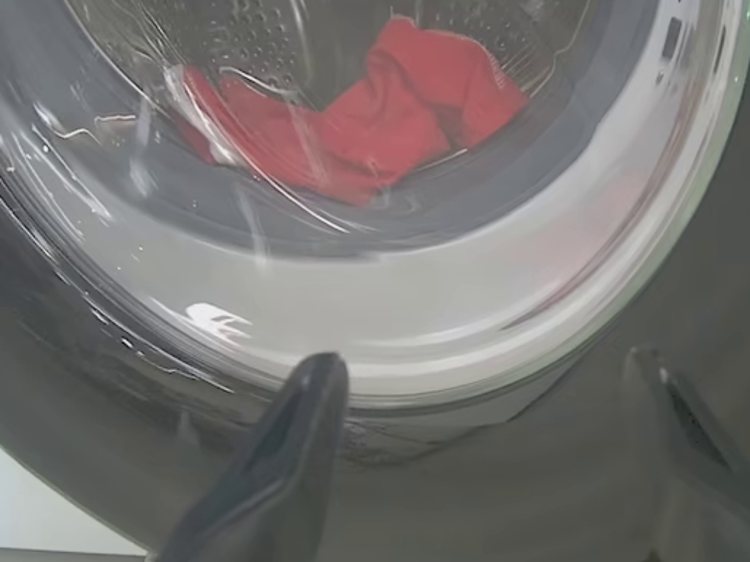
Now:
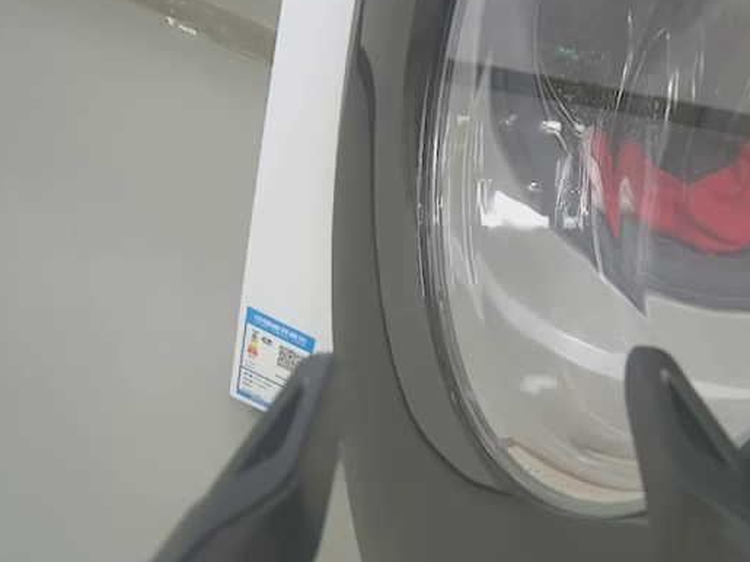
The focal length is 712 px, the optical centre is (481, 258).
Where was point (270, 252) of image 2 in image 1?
out of view
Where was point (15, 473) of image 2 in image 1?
out of view
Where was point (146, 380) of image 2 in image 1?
out of view
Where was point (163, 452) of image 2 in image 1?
out of view
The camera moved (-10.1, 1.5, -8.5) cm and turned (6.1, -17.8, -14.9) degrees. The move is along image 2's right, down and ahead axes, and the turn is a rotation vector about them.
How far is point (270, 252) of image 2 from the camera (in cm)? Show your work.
In image 1: out of view, so can't triangulate
Depth ≈ 55.7 cm
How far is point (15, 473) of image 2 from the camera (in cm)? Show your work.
In image 1: out of view, so can't triangulate
Depth ≈ 55.1 cm
